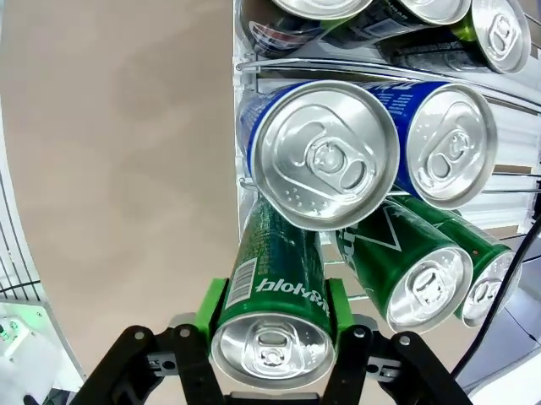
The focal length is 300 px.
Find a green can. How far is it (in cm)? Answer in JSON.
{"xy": [271, 341], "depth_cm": 10.4}
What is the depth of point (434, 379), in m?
0.076
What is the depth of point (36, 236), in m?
0.236
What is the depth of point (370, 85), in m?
0.152
